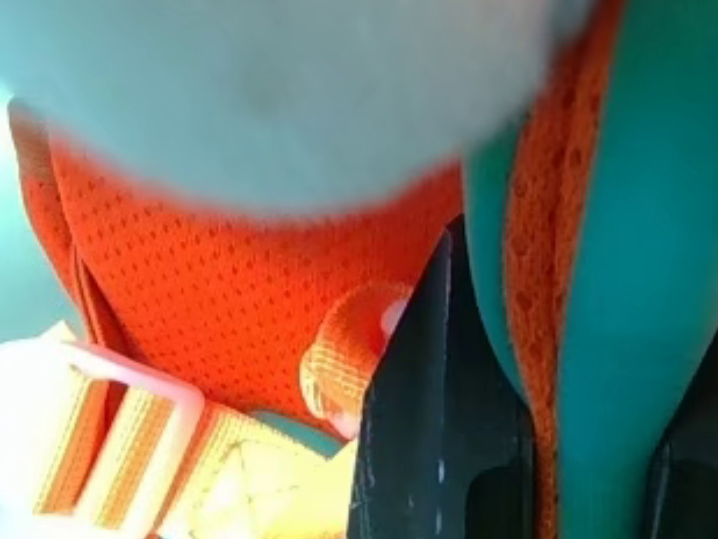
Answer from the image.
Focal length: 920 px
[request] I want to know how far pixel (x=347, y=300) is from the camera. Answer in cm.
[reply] Maybe 14.1 cm.
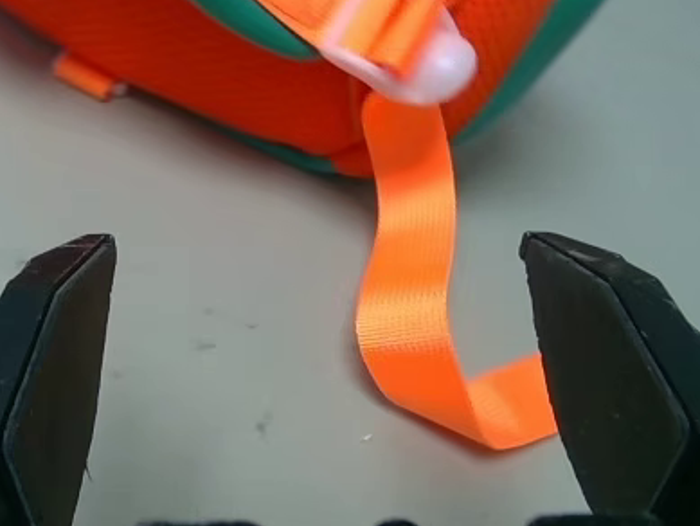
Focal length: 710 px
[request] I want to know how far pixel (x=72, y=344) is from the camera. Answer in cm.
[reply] Maybe 9.7 cm.
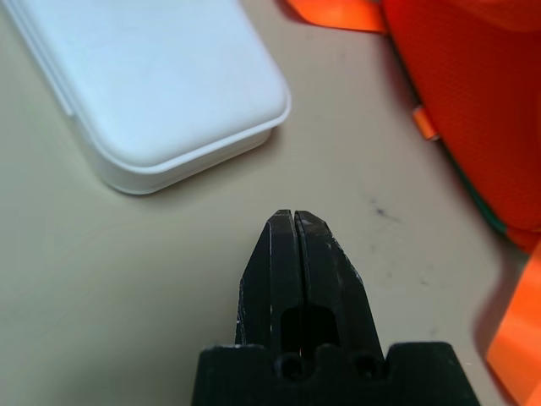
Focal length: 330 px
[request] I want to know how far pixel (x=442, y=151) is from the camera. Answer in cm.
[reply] Maybe 23.8 cm.
